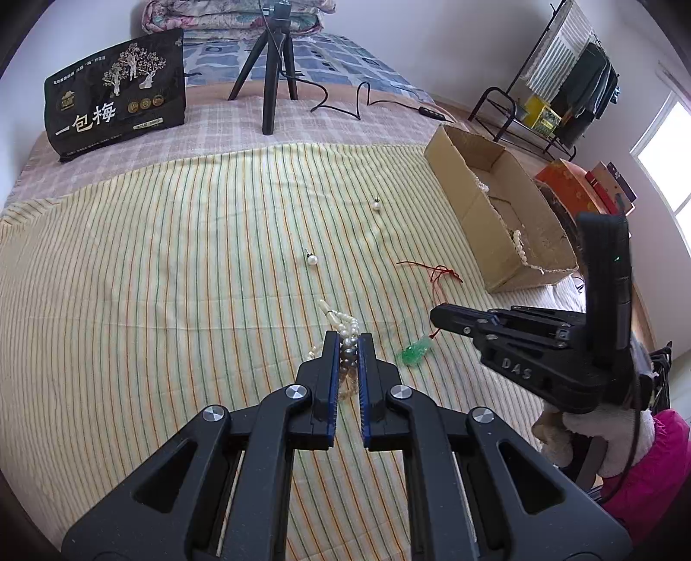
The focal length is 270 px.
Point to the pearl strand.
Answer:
(343, 325)

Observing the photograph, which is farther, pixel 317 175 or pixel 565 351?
pixel 317 175

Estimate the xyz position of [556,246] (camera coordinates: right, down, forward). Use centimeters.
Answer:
(32.0, -4.0, 31.1)

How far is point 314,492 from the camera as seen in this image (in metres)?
0.14

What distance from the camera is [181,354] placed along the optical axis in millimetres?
157

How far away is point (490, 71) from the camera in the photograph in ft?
4.66

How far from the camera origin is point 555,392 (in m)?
0.09

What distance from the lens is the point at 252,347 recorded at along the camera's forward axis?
17.8 cm

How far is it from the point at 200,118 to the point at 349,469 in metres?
0.46

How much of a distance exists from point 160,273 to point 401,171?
1.014 feet

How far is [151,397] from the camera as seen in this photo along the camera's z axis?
0.439 ft

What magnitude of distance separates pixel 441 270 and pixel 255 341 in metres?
0.19

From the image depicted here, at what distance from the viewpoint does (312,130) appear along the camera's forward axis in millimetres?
341

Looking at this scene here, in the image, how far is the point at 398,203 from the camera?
0.977 feet

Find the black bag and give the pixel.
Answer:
(117, 93)

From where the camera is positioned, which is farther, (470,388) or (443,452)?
(470,388)

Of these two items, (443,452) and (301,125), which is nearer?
(443,452)

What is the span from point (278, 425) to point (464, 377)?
0.672ft

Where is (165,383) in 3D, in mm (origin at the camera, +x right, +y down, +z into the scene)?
(-127, 78, 143)
